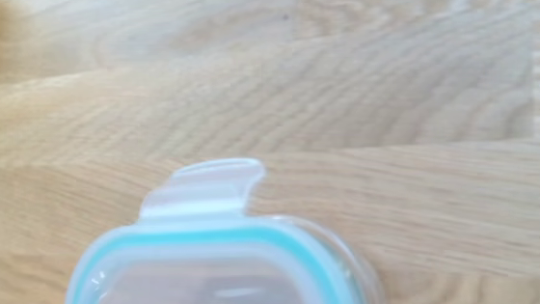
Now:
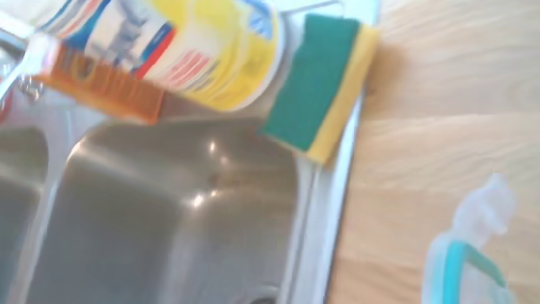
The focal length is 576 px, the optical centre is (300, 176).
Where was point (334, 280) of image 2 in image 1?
out of view
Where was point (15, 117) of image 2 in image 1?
out of view
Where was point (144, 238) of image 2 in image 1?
out of view
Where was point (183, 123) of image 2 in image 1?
out of view
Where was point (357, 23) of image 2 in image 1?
out of view
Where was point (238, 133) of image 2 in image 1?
out of view
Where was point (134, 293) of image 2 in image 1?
out of view
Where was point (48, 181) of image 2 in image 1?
out of view
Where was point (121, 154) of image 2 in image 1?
out of view
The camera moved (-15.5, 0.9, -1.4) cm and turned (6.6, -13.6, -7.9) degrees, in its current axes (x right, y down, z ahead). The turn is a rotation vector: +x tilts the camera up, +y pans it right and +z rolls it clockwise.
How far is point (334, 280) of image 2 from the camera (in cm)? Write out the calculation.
In image 1: out of view, so can't triangulate
Depth by eye ≈ 40.5 cm
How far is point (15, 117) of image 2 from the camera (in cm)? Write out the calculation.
In image 1: out of view, so can't triangulate
Depth by eye ≈ 78.5 cm
